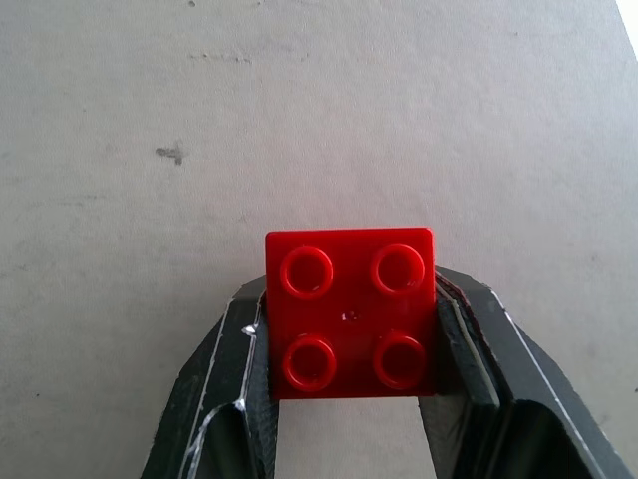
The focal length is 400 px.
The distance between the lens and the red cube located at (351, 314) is 7cm.
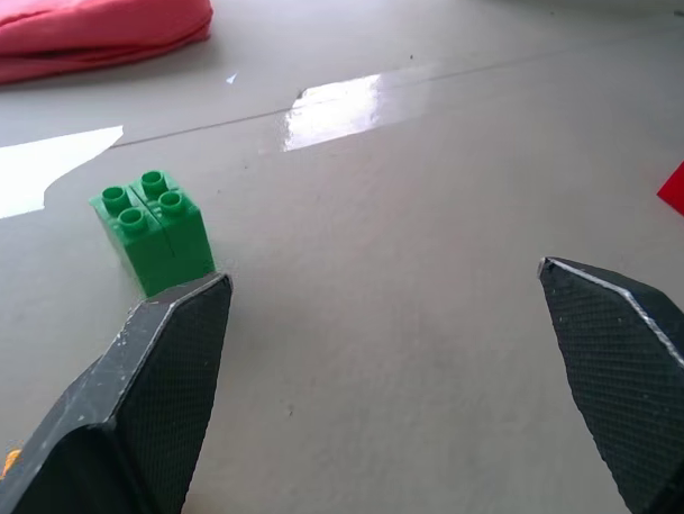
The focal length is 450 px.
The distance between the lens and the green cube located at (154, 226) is 16cm.
